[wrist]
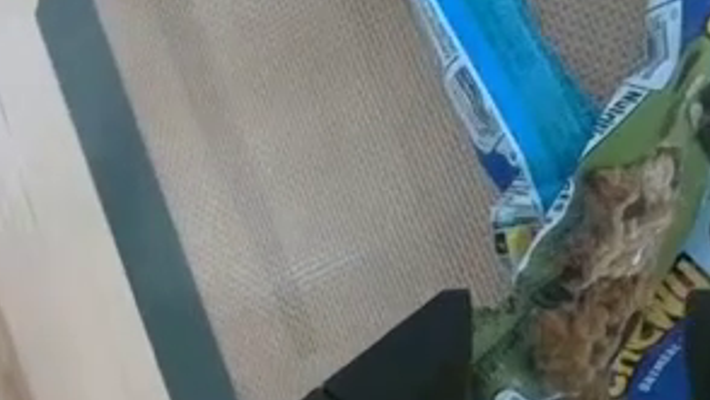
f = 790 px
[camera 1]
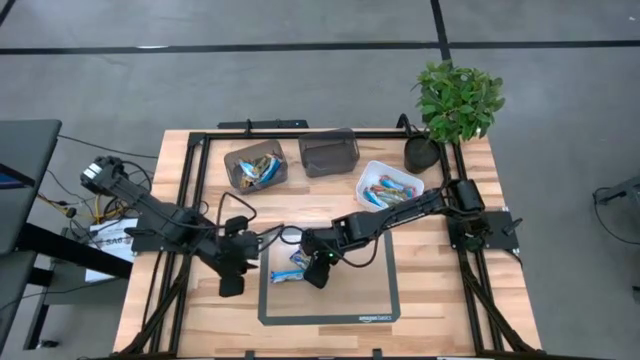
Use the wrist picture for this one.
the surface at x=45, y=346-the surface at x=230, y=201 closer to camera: The surface at x=230, y=201
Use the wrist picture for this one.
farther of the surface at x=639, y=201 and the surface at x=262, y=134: The surface at x=262, y=134
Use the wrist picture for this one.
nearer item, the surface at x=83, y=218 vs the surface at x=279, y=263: The surface at x=279, y=263
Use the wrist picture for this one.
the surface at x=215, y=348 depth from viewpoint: 23.5 centimetres
